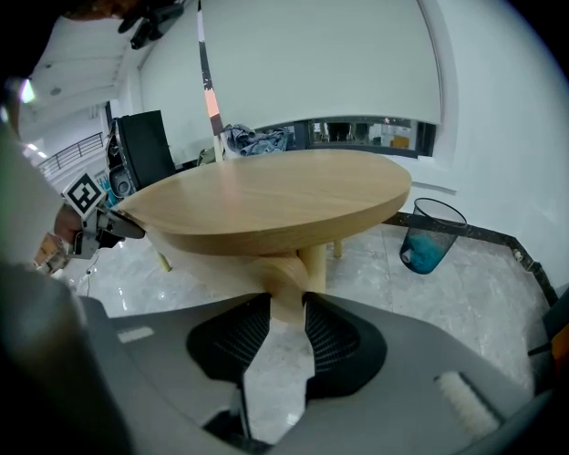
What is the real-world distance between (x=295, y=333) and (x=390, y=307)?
0.34 m

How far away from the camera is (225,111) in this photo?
94.9 centimetres

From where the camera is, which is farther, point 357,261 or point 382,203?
point 357,261

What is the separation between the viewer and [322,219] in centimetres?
6.9

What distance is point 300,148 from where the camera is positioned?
912mm

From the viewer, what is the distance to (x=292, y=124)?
831 millimetres

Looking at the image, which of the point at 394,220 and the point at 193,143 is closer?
the point at 394,220

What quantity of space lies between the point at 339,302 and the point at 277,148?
3.378ft

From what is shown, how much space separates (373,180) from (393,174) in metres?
0.05

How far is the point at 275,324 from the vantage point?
0.41 m

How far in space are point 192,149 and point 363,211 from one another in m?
1.87

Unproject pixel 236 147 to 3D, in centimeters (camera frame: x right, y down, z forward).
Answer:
(-33.0, -54.6, 81.9)

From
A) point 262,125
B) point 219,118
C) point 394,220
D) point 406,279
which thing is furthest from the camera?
point 219,118

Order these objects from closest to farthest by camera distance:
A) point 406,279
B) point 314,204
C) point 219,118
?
point 314,204
point 406,279
point 219,118

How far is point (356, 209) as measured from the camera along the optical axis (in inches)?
2.72

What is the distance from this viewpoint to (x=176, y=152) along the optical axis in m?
1.42

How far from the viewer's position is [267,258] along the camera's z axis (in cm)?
8.6

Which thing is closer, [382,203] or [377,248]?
[382,203]

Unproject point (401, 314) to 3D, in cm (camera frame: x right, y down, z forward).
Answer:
(39.8, 30.1, 32.9)

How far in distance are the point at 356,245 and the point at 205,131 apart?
1.62 m

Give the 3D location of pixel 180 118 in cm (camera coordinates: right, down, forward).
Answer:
(-121.0, -123.1, 107.3)

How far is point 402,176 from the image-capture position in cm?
11.8

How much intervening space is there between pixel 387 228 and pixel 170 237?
0.94 metres
